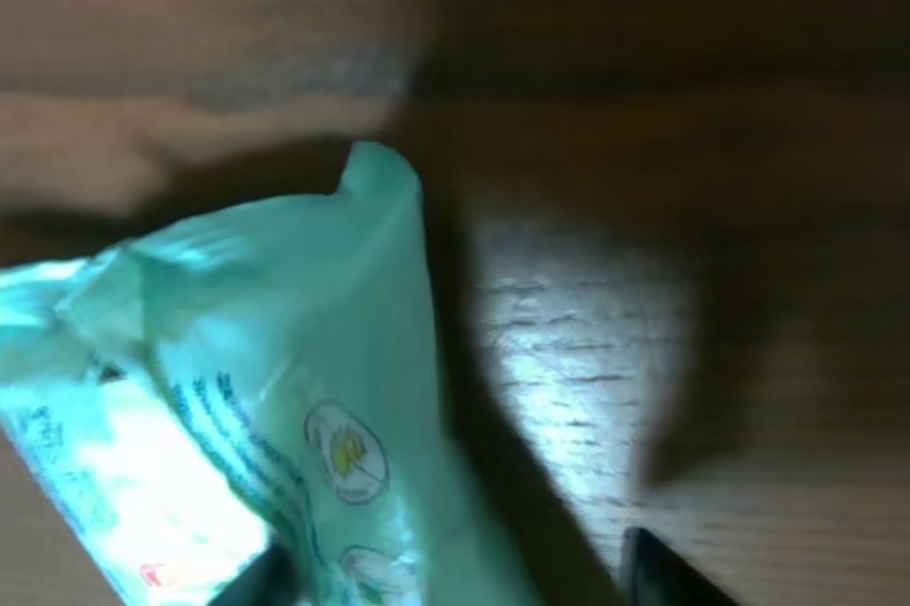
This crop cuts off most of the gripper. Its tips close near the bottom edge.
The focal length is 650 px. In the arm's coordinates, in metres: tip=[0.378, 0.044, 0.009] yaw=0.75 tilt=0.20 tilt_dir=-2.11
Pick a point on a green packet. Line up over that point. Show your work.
Green packet: at (255, 309)
Where the gripper would land: (440, 595)
Error right in the picture ≈ -0.021 m
Error up in the picture ≈ 0.045 m
Picture right, in the arm's axes = (cos(yaw), sin(yaw)) = (cos(0.75), sin(0.75)) = (0.732, 0.682)
Picture up, in the arm's axes = (-sin(yaw), cos(yaw)) = (-0.682, 0.732)
Move = error right * picture right + error up * picture up = -0.021 * (0.732, 0.682) + 0.045 * (-0.682, 0.732) = (-0.046, 0.019) m
Goal = tip + move = (0.378, 0.044) + (-0.046, 0.019) = (0.332, 0.063) m
Distance to move = sqrt((-0.046)^2 + 0.019^2) = 0.050 m
Lined up before the move (within 0.02 m)? 0.050 >= 0.02, so no
